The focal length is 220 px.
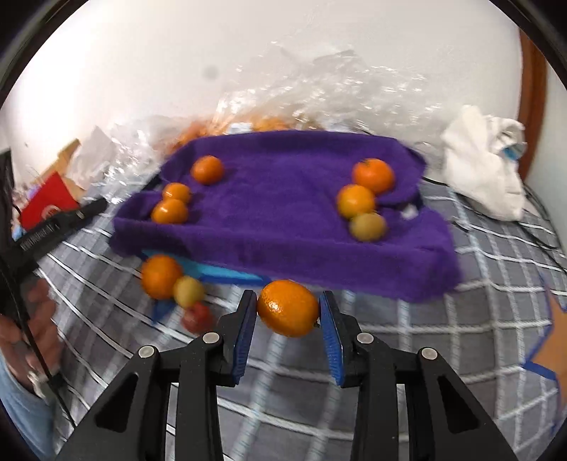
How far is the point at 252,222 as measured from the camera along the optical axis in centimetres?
21.2

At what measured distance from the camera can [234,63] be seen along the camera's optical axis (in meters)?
0.34

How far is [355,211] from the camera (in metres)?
0.18

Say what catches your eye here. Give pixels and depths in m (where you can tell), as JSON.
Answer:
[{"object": "purple towel", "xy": [283, 198], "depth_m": 0.233}, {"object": "yellow-green fruit", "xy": [188, 290], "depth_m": 0.151}, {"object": "white cloth", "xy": [486, 170]}, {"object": "red fruit", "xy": [197, 315], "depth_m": 0.137}]

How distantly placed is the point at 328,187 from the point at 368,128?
153 mm

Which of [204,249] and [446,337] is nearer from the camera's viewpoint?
[446,337]

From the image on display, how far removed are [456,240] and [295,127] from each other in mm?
299

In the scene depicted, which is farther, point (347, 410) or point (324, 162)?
point (324, 162)

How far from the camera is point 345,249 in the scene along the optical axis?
140mm

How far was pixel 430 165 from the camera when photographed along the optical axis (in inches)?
10.63

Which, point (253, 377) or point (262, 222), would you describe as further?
point (262, 222)

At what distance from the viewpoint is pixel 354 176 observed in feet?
0.71

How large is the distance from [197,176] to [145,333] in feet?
0.65

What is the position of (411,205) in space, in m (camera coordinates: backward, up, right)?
(-0.189, 0.036, 0.122)

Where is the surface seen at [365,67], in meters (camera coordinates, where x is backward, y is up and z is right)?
(-0.293, 0.327, 0.146)

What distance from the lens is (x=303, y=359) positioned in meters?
0.13

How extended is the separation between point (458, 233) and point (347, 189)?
12.6 cm

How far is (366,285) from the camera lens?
0.15m
